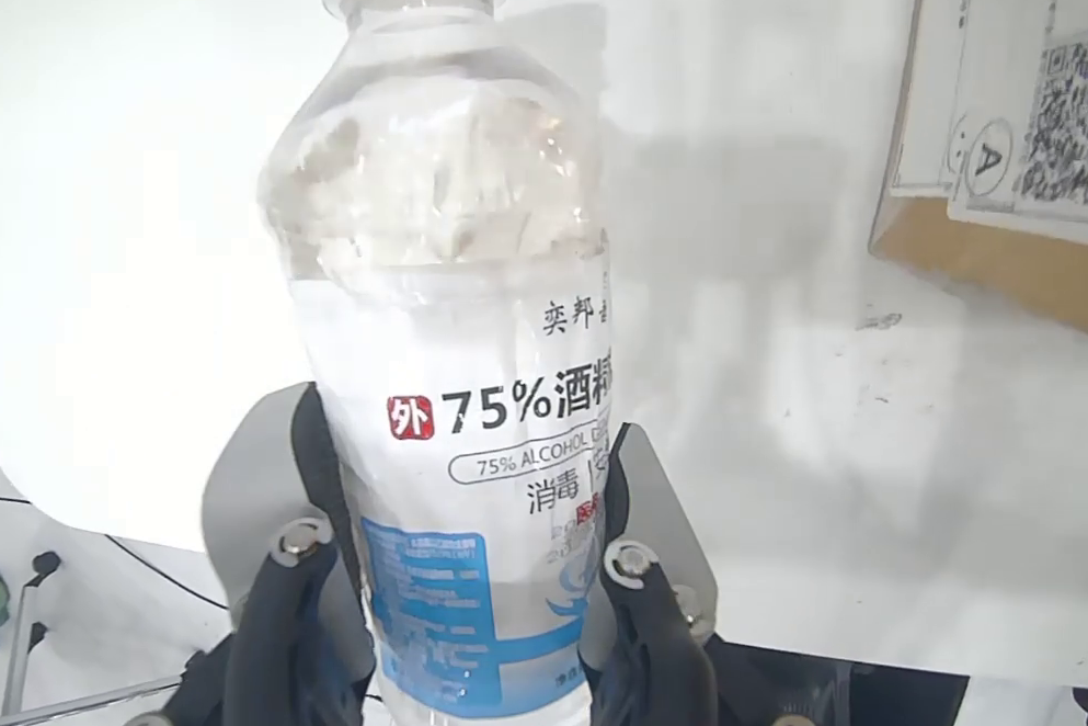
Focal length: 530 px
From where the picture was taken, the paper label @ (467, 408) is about 8.9 centimeters away.
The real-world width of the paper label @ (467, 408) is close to 5.2 centimeters.
